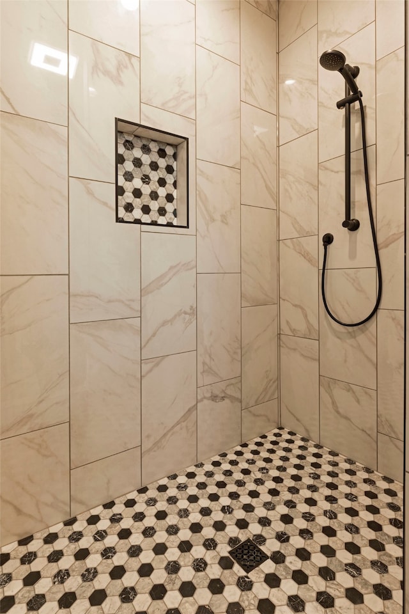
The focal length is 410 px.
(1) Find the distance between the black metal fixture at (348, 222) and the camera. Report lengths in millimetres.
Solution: about 1970 mm
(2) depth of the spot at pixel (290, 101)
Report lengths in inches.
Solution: about 90.2 in
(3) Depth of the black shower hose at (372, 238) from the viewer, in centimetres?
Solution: about 191.2 cm
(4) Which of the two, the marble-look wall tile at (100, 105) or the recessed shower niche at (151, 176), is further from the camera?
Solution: the recessed shower niche
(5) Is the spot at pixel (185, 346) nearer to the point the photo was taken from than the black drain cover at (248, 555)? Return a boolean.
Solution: false
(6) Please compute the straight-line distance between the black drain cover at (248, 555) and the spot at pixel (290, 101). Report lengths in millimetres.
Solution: about 2204 mm
